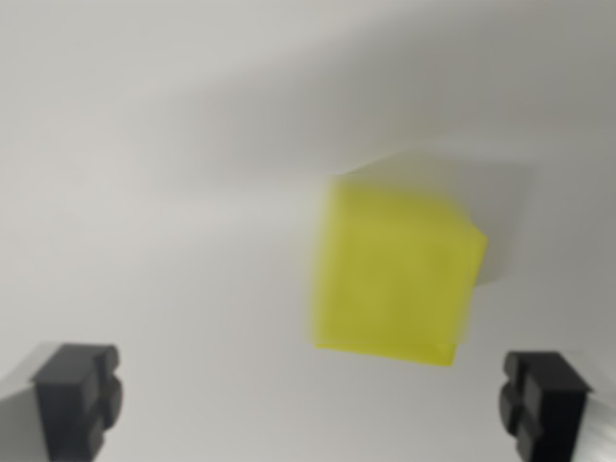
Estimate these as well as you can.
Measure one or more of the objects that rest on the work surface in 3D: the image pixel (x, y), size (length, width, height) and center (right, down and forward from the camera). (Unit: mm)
- yellow cube: [398, 268], [55, 55, 56], [32, 13, 204] mm

